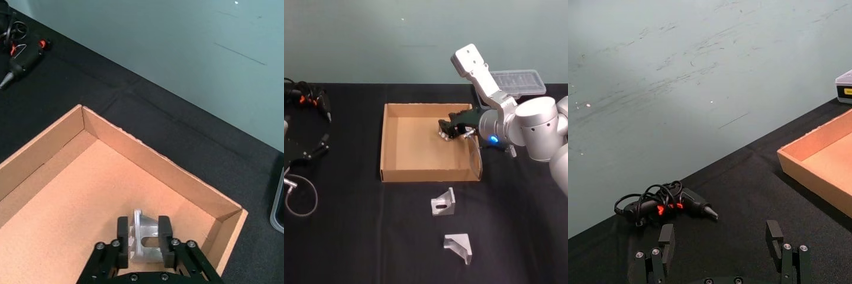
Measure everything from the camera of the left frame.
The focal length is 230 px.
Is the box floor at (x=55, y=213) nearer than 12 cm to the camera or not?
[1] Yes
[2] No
2
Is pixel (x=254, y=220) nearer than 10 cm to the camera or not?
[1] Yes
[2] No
2
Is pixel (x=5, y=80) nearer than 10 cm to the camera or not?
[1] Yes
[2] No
2
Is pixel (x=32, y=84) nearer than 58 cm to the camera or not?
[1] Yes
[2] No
1
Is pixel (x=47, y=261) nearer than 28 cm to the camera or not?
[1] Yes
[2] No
1
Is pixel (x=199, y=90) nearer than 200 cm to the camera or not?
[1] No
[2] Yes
2
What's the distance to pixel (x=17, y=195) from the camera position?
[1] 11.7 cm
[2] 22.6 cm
2
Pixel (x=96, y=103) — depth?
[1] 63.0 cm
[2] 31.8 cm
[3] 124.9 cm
2
